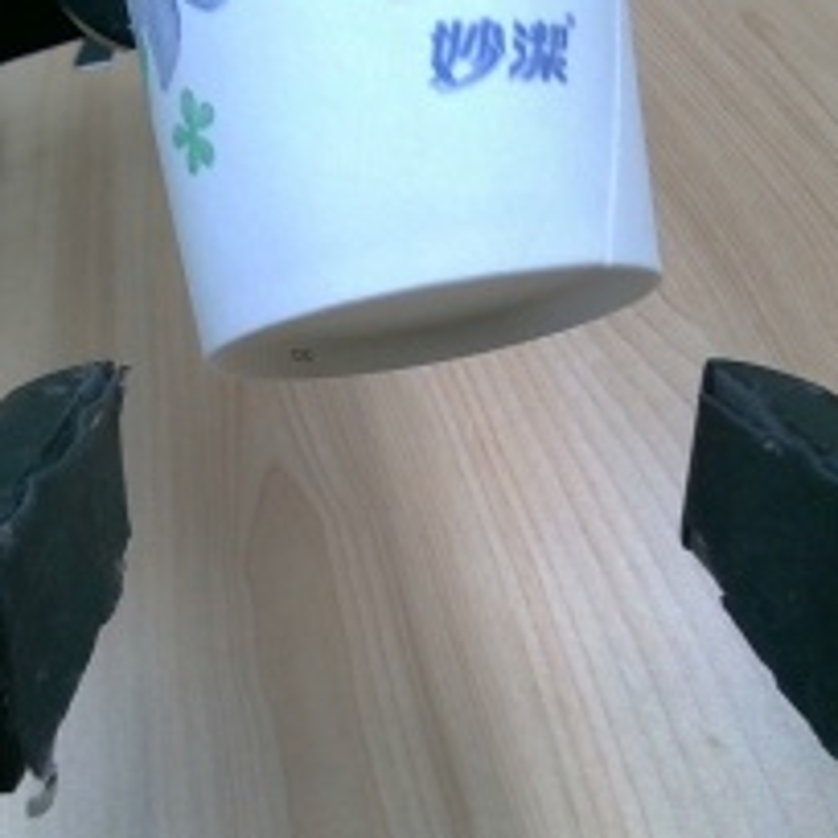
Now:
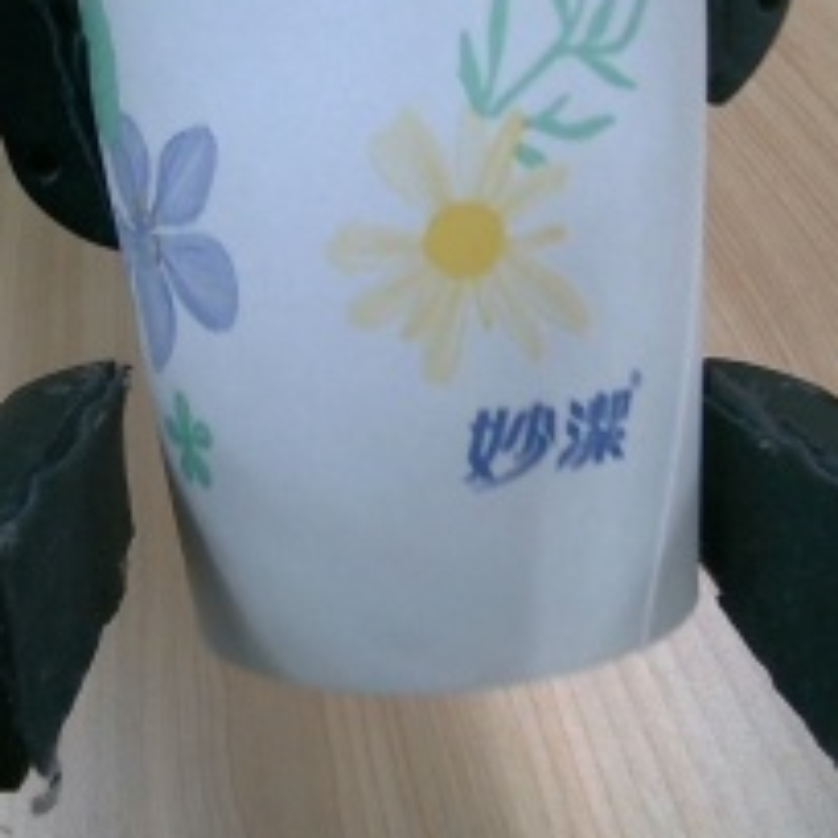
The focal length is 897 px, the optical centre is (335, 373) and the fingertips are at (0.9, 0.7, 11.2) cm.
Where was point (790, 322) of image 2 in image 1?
[758, 267]
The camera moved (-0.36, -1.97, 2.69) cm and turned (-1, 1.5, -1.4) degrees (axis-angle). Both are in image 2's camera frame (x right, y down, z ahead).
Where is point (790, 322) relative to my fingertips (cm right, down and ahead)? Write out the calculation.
Match in image 1: (758, 267)
Lens distortion: small
Without the rotation = (758, 267) rotated by (1, -1.5, 1.4) degrees = (733, 262)
Shift in y = 262 − 322 = -60 px
Pixels from centre = 262 − 373 = -111 px
Depth = (focal length × move down − pixels from centre × move ahead) / shift = (897 × (-1.97) − (-111) × 2.69) / (-60) = (-1767.09 − (-298.59)) / (-60) = -1468.5 / (-60) = 24.5 cm
Right of the camera = (x − centre x) × depth / focal length = (790 − 335) × 24.5 / 897 = 12.4 cm
Down from the camera = (y − centre y) × depth / focal length = (322 − 373) × 24.5 / 897 = -1.4 cm
From the fingertips = (right, down, depth) − fingertips = (12.4, -1.4, 24.5) − (0.9, 0.7, 11.2) = (11.5, -2.1, 13.3) cm
If I closed now, would that point be between the fingertips? no
